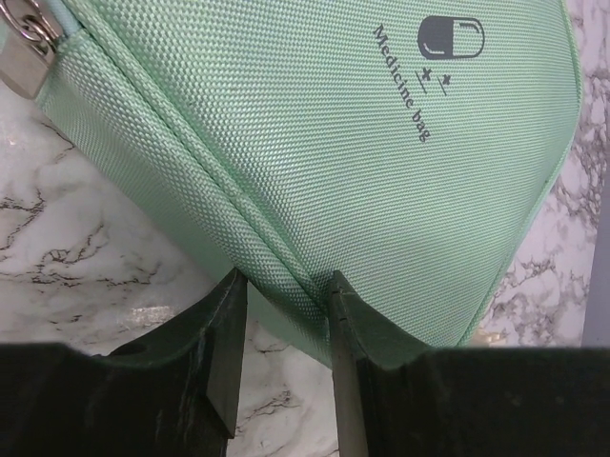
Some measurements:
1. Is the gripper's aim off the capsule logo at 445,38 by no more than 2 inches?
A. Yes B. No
B
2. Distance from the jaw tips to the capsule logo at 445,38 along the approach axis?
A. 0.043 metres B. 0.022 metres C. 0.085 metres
C
